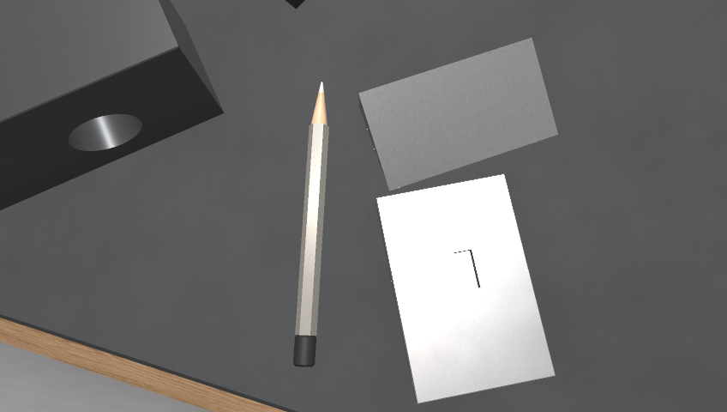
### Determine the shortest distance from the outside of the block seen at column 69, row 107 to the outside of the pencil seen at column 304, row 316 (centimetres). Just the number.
4.7

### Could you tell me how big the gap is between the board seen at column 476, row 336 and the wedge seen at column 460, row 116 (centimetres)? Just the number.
0.4

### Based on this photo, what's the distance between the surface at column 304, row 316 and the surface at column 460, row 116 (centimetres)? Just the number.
12.7

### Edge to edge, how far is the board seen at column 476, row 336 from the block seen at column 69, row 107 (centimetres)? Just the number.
9.3

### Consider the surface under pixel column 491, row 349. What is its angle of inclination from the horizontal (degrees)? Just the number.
0

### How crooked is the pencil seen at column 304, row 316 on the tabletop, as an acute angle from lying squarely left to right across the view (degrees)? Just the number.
87

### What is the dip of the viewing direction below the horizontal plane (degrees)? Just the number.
78

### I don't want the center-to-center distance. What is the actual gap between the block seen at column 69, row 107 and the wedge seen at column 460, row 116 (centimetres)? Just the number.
7.2

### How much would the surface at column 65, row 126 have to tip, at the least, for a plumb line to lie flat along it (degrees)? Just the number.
0

